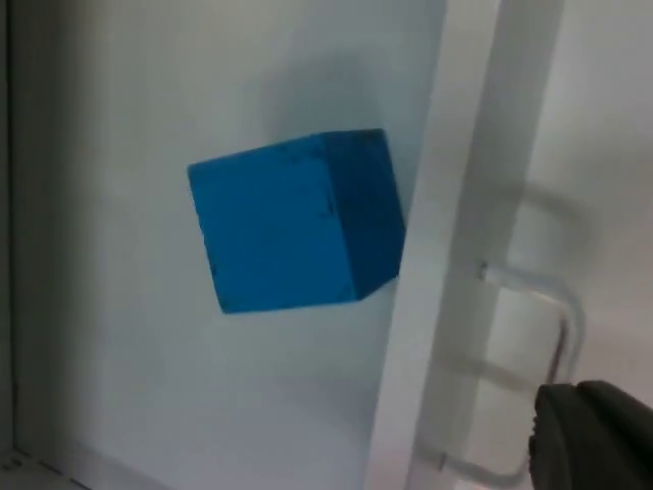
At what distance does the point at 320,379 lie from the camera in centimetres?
26.2

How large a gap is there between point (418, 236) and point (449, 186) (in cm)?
1.6

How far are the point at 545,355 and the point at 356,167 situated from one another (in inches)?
3.43

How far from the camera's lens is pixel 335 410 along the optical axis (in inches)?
10.24

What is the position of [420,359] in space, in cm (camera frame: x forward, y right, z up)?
(17.2, 2.5, -2.8)

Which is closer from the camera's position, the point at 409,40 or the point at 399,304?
the point at 399,304

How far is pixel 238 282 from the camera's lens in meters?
0.203

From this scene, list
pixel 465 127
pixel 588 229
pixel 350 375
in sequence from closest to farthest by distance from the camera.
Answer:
1. pixel 465 127
2. pixel 588 229
3. pixel 350 375

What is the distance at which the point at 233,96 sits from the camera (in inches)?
10.36

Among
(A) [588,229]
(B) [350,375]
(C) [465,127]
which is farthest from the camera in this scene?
(B) [350,375]

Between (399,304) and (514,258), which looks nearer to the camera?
(399,304)

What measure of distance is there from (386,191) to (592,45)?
0.076 m

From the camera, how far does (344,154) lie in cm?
19.1

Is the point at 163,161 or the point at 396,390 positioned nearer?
the point at 396,390

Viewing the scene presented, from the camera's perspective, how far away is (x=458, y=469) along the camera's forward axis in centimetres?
22.6

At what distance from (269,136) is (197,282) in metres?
0.074

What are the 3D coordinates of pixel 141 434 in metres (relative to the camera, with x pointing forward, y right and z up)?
(0.314, -0.094, -0.089)

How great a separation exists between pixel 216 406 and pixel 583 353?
17.0 centimetres

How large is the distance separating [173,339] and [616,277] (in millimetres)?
193

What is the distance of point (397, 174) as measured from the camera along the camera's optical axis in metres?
0.224

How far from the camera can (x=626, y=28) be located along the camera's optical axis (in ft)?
0.592

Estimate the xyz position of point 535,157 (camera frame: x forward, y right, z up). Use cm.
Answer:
(20.0, 6.5, 3.1)

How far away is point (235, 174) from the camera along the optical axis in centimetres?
19.6
